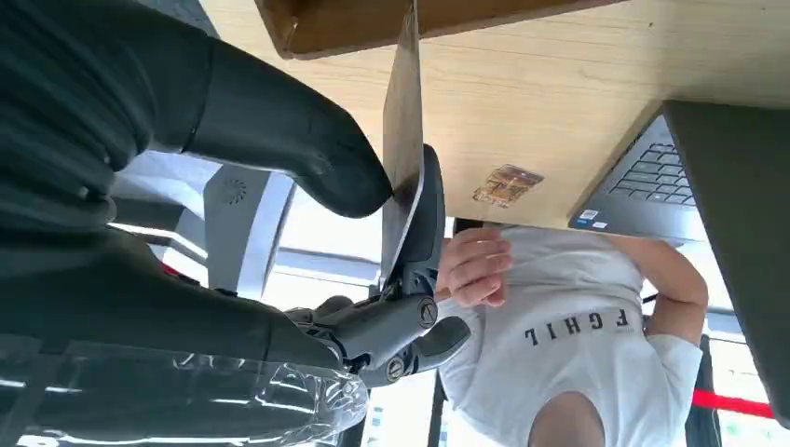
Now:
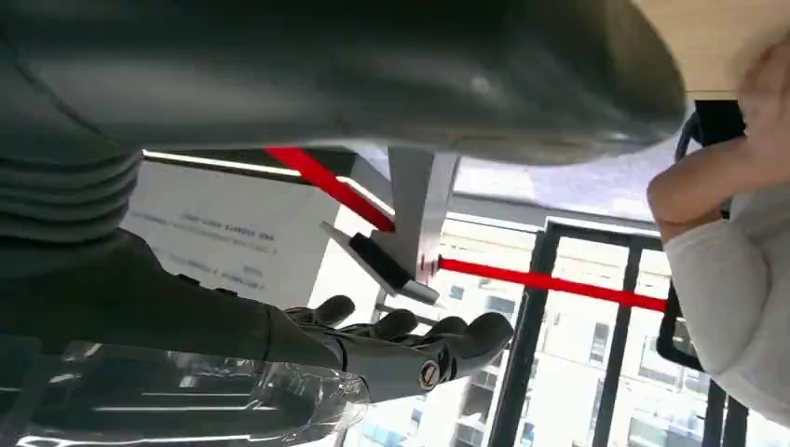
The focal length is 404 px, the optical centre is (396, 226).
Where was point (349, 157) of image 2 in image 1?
[175, 210]
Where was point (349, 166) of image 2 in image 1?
[174, 219]
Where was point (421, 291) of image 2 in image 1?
hidden
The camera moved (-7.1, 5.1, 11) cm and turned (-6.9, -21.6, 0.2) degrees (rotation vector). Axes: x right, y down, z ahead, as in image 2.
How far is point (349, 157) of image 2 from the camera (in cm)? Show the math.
Same point in image 1: (175, 210)
Lens distortion: small
Corrected for the turn = (175, 210) rotated by (6.9, 21.6, -0.2) degrees = (344, 165)
Disparity in y = 165 - 157 = 8 px, too small to triangulate
Estimated depth ≈ 338.8 cm
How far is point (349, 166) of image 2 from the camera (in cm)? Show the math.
Same point in image 1: (174, 219)
Lens distortion: small
Corrected for the turn = (174, 219) rotated by (6.9, 21.6, -0.2) degrees = (344, 174)
Disparity in y = 174 - 166 = 8 px, too small to triangulate
Estimated depth ≈ 336.3 cm
